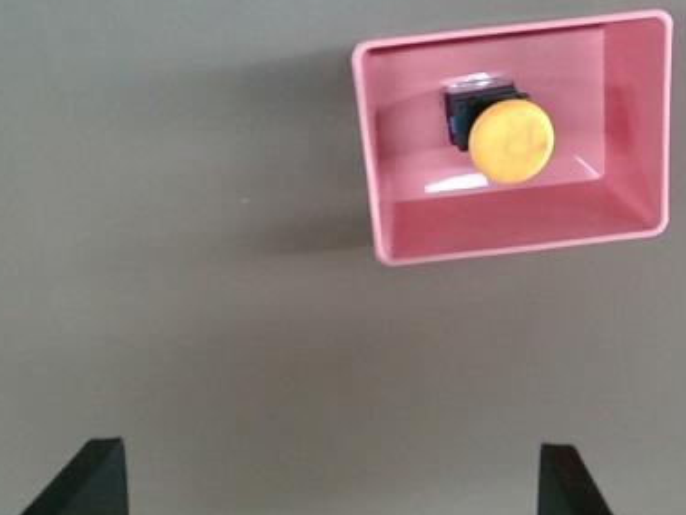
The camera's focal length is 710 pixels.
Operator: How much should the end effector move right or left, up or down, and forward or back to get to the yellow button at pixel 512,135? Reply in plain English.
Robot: Using the gripper's own axes, the move from the fingertips to the yellow button at pixel 512,135 is 6.9 centimeters to the right, 7.3 centimeters up and 15.9 centimeters forward.
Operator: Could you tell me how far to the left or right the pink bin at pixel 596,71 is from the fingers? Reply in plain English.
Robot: The lateral move that lines the hand up with the pink bin at pixel 596,71 is 12.9 centimeters to the right.
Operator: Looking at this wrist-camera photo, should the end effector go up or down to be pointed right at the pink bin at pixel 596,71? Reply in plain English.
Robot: To be aimed dead at the pink bin at pixel 596,71, I should move in my camera view up.
